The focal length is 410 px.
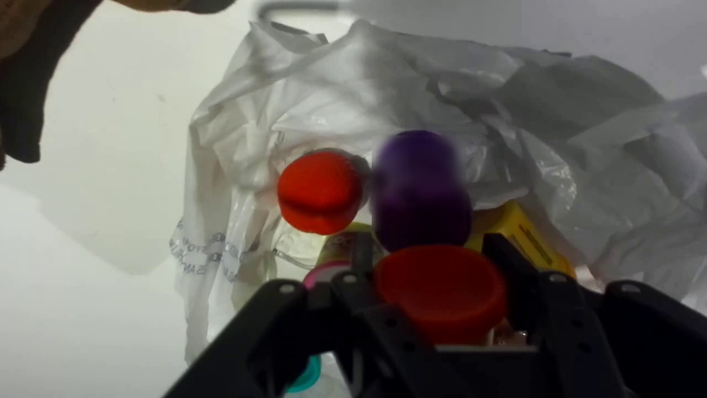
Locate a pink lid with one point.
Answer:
(325, 271)

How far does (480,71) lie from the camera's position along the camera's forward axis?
0.643ft

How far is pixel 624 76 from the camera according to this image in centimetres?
19.8

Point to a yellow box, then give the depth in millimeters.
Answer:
(522, 235), 209 millimeters

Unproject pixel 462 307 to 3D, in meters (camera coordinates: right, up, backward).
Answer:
(0.034, -0.034, -0.130)

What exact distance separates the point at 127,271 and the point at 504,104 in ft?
0.921

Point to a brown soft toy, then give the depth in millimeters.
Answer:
(32, 78), 223 millimeters

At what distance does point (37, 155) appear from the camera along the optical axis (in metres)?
0.250

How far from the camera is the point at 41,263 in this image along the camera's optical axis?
0.997 ft

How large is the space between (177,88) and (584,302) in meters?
0.212

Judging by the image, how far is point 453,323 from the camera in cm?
12.4

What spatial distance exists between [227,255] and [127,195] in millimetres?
102

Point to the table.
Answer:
(94,293)

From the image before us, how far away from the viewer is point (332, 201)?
0.192m

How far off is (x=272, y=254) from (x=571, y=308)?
185 mm

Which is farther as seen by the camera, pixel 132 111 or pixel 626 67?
pixel 132 111

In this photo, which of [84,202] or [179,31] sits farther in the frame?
[84,202]

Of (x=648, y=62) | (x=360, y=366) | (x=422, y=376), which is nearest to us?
(x=422, y=376)

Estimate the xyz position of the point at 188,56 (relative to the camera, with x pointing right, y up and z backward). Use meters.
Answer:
(-0.086, 0.075, -0.209)

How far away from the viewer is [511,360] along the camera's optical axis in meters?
0.093

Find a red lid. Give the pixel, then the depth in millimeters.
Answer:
[439, 291], 137 millimeters

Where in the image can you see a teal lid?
(307,375)

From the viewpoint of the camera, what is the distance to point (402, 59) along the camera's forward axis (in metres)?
0.199
